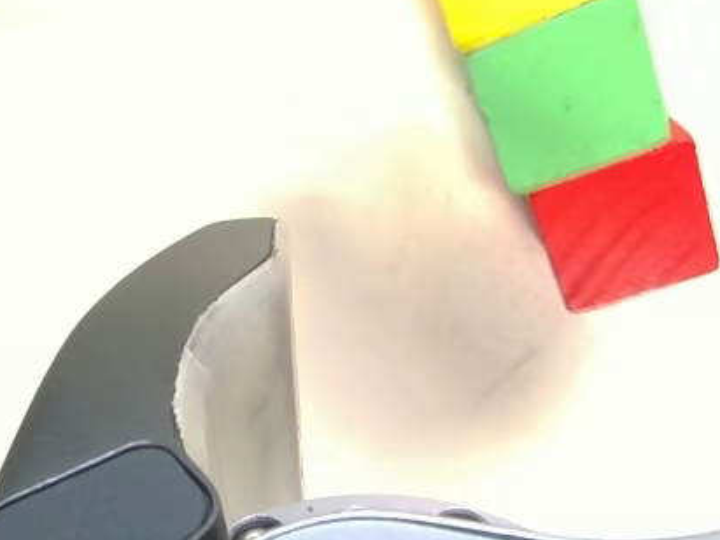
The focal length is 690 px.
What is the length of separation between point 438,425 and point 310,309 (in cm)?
7.2

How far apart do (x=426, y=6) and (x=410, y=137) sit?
0.128 ft

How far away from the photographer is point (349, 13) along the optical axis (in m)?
0.20

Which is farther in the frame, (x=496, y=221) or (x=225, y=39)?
(x=496, y=221)

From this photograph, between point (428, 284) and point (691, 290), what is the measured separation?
3.42 inches

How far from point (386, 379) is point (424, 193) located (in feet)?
0.26

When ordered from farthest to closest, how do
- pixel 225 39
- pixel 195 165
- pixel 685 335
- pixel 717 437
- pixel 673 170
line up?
pixel 717 437 → pixel 685 335 → pixel 195 165 → pixel 225 39 → pixel 673 170

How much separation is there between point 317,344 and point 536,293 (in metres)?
0.08

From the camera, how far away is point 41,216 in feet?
0.79

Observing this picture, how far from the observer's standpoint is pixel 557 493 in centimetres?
29.0

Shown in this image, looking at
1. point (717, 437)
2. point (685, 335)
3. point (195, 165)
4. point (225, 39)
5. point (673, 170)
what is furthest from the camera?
point (717, 437)

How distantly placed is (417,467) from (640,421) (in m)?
0.09

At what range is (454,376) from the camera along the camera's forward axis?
0.867 feet

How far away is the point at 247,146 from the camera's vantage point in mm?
224

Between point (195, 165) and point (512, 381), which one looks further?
point (512, 381)

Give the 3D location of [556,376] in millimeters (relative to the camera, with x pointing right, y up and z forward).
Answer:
(72, -40, 262)

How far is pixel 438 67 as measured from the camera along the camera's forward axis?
0.21m

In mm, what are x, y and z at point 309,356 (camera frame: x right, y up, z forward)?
(-20, -34, 263)

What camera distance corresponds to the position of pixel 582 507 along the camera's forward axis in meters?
0.29

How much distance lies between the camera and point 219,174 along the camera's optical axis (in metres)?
0.23

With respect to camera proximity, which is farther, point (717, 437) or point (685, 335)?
point (717, 437)

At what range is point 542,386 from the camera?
10.41 inches

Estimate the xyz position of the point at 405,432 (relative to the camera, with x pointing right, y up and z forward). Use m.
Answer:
(0.018, -0.066, 0.279)
